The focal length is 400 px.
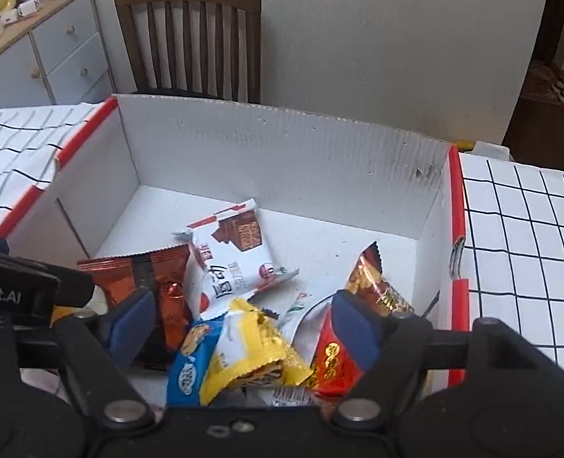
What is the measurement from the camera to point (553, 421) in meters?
0.050

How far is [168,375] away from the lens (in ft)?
0.752

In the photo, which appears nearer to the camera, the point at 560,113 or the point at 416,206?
the point at 416,206

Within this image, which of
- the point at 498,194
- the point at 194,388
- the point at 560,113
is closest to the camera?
the point at 194,388

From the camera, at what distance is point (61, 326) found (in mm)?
83

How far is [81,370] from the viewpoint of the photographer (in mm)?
66

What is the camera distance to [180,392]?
21.1cm

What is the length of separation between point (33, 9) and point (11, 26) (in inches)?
3.42

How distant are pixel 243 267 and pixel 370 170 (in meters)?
0.118

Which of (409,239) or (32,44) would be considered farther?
(32,44)

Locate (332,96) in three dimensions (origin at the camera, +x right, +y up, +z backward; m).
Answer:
(0.152, 0.380, -1.102)

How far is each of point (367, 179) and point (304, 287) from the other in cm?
9.6

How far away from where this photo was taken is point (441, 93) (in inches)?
40.86

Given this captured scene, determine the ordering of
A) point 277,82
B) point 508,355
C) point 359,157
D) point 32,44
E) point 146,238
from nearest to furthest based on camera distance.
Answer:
point 508,355 < point 359,157 < point 146,238 < point 32,44 < point 277,82

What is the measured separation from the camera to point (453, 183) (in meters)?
0.236

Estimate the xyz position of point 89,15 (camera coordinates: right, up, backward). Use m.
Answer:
(-0.531, 0.599, -0.902)

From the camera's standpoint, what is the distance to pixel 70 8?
0.809 m

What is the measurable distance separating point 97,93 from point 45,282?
1090 mm

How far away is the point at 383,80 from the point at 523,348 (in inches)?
42.65

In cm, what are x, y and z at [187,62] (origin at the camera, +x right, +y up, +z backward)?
(-25.9, 46.9, -102.3)

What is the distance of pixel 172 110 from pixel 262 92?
0.876m

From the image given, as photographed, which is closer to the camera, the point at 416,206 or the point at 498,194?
the point at 416,206

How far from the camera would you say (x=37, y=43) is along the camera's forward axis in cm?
71.9
